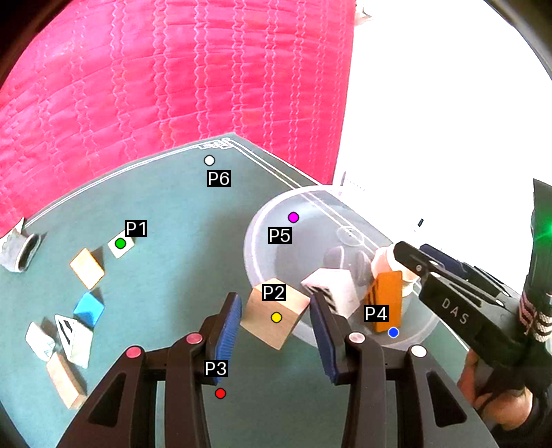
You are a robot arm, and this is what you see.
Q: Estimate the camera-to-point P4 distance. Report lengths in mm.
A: 174 millimeters.
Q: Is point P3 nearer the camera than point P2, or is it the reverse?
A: Point P2.
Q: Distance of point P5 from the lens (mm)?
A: 266 millimeters.
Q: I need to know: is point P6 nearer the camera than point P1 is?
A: No.
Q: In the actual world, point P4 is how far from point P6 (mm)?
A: 417 millimeters.
